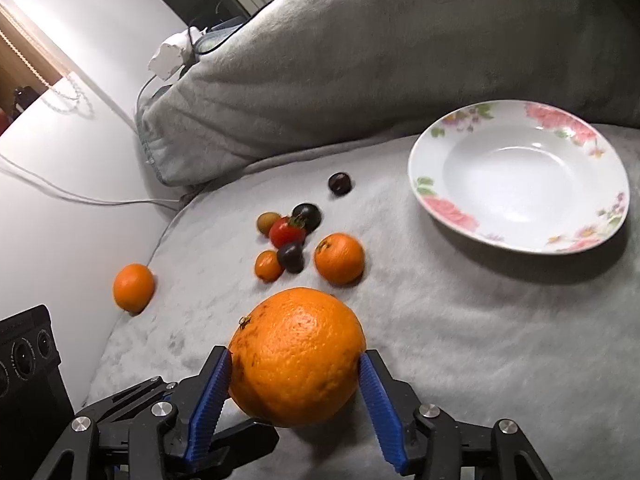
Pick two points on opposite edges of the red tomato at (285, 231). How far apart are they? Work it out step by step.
Actual size ≈ 3.2 cm
Opposite edges: (269, 235), (303, 227)
Size in the image = sqrt((303 - 269)^2 + (235 - 227)^2) = 35 px
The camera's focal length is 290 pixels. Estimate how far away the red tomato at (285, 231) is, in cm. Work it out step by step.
Depth = focal length * actual size / size in the image = 290 * 3.2 / 35 = 26.5 cm
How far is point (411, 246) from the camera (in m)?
0.193
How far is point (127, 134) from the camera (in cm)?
42.4
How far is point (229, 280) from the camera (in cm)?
29.6
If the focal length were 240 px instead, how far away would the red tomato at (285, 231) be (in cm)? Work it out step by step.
Depth = focal length * actual size / size in the image = 240 * 3.2 / 35 = 21.9 cm
